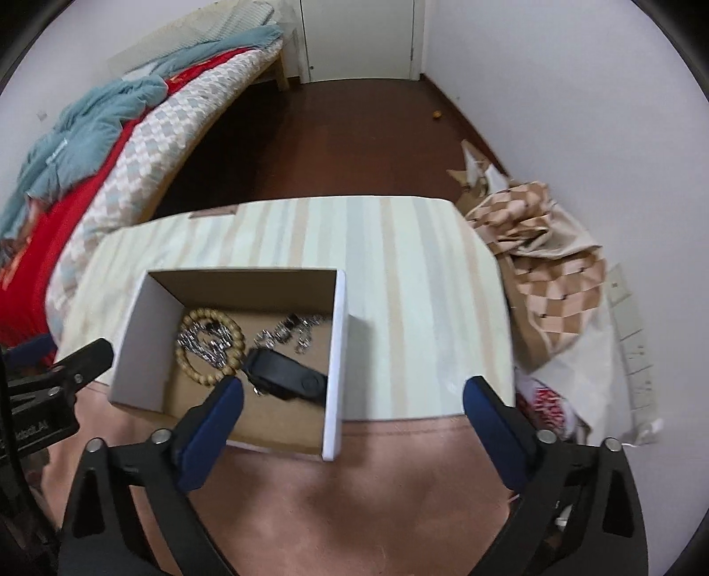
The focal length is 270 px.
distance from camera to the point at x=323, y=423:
20 centimeters
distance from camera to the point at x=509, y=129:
78 centimeters
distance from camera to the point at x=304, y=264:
26 centimeters
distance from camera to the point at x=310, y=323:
23 centimeters
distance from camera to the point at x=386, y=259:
26 centimeters
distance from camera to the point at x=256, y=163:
106 centimeters
